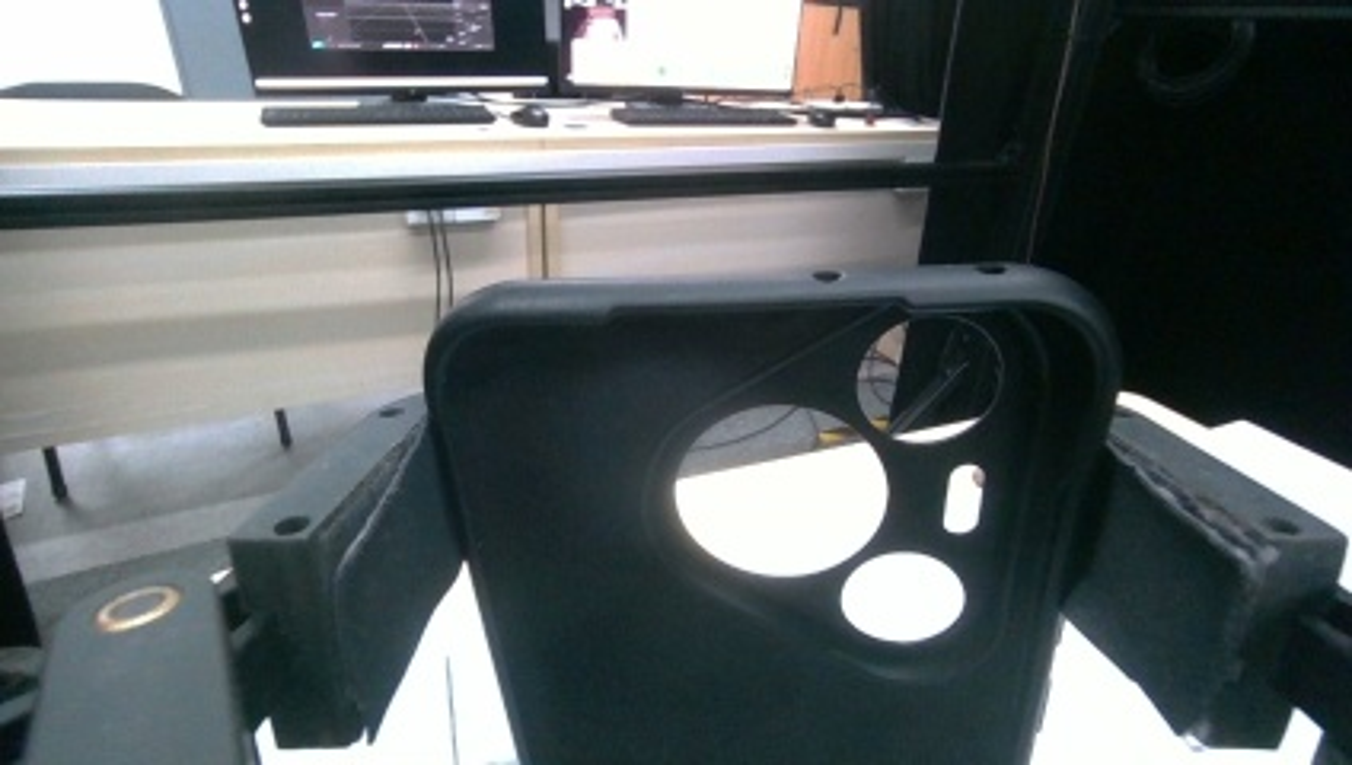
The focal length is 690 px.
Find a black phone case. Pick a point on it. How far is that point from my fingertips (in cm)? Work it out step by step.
Where the fingertips would meet: at (736, 428), depth ≈ 11.4 cm
Black phone case: at (683, 661), depth ≈ 9.3 cm
Forward = object depth − fingertip depth = 9.3 − 11.4 = -2.1 cm
Right of the fingertips ≈ -0.9 cm
Down from the fingertips ≈ 3.0 cm
Distance = √(forward² + right² + down²) = √((-2.1)² + (-0.9)² + 3.0²) = 3.8 cm
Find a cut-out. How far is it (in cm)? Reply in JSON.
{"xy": [776, 524], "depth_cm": 46.1}
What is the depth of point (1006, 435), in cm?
8.2
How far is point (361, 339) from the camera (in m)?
1.349
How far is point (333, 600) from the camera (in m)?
0.064
